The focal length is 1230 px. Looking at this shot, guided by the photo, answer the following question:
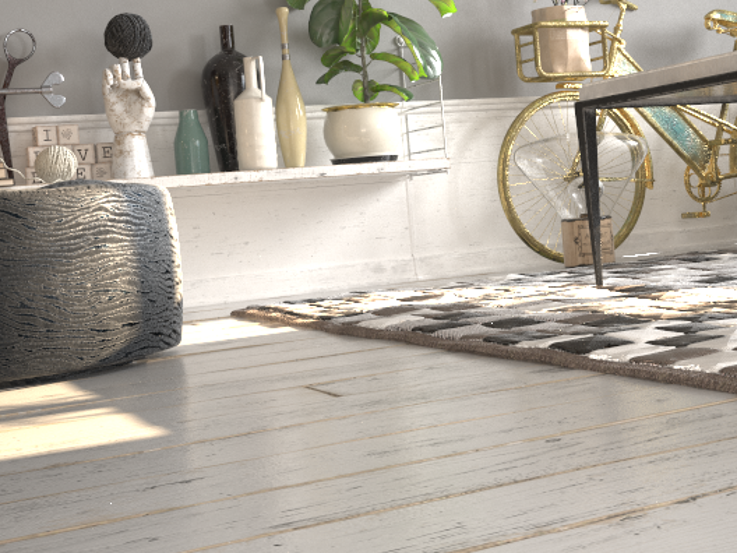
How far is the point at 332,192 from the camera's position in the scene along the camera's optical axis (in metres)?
4.02

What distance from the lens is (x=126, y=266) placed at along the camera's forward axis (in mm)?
2271

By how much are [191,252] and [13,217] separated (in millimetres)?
1701

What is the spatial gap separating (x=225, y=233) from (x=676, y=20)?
1.93m

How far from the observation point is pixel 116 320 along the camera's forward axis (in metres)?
2.25

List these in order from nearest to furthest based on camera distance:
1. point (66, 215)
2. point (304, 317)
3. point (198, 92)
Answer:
point (66, 215) → point (304, 317) → point (198, 92)

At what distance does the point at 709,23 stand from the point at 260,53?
165cm

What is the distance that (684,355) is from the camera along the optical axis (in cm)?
167

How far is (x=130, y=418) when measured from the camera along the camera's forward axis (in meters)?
1.73

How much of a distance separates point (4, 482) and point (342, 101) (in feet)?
9.15

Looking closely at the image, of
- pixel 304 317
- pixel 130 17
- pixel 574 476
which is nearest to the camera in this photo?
pixel 574 476

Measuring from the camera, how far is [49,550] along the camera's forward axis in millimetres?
1062

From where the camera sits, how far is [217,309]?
3629 millimetres

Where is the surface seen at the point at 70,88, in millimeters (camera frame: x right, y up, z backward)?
(-874, 555, -3690)

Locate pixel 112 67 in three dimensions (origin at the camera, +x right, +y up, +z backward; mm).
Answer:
(-720, 591, -3524)

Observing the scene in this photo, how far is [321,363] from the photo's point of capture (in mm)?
2138

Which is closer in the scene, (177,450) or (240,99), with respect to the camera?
(177,450)

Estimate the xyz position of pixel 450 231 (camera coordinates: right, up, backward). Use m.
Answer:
(0.28, 0.15, -4.19)

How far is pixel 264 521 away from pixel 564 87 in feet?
10.6

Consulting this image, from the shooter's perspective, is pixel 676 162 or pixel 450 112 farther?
pixel 676 162

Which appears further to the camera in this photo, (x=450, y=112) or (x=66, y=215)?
(x=450, y=112)

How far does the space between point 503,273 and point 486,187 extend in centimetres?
32

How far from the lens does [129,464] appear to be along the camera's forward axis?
1.40 meters
